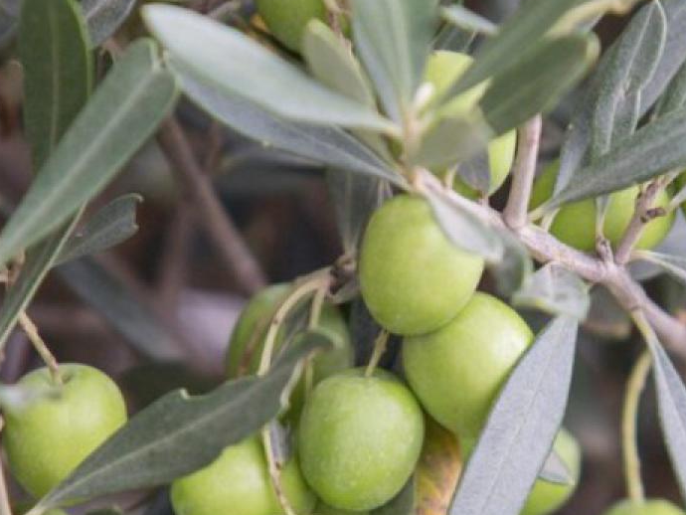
[INFO] max dimension of the olive stem @ (632, 426): 2 centimetres
[INFO] the olive stem @ (632, 426) depth: 34 centimetres
